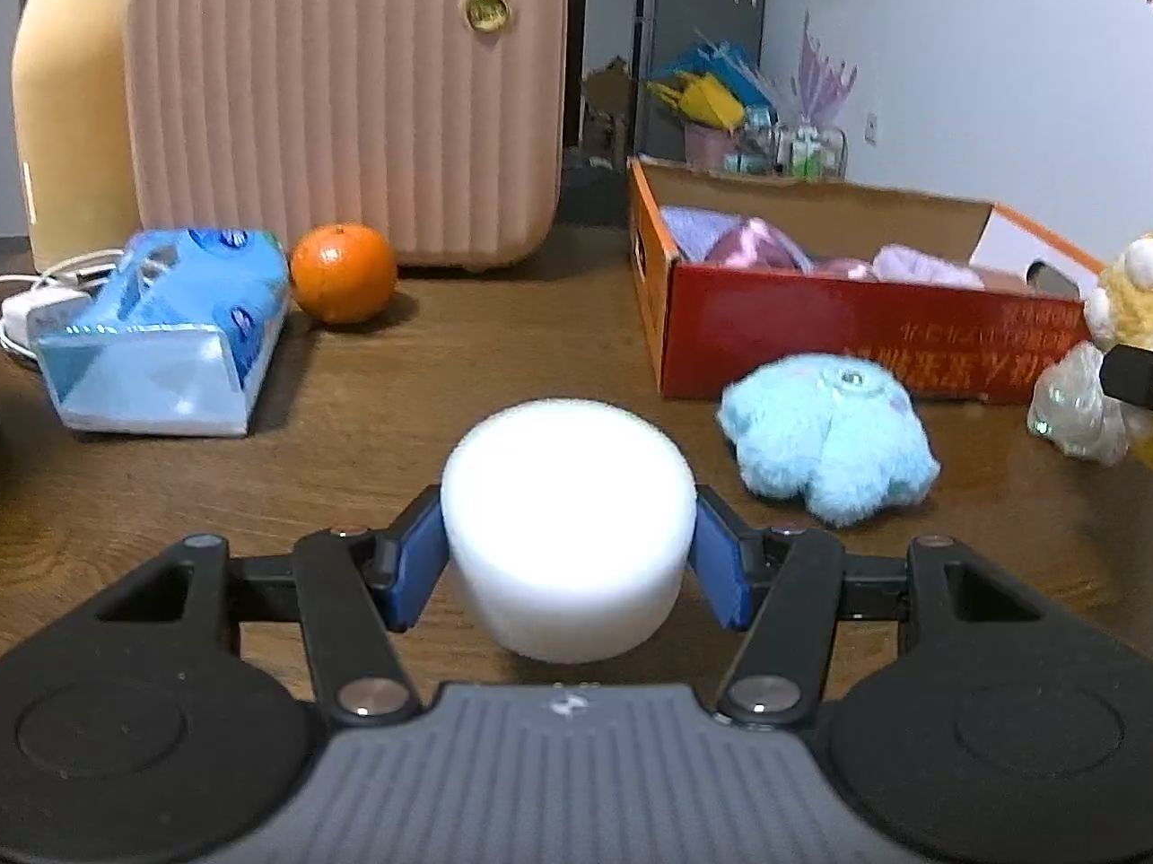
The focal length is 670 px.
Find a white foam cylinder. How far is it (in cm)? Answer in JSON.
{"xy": [566, 501], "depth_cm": 13.1}
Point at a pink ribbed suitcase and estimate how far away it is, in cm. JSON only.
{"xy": [346, 87], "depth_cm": 37.5}
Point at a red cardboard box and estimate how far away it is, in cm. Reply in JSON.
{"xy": [846, 336], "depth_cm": 30.1}
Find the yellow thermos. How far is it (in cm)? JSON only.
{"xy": [74, 87], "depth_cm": 36.7}
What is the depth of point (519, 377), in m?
0.33
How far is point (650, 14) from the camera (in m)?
2.68
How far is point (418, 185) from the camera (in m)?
0.41
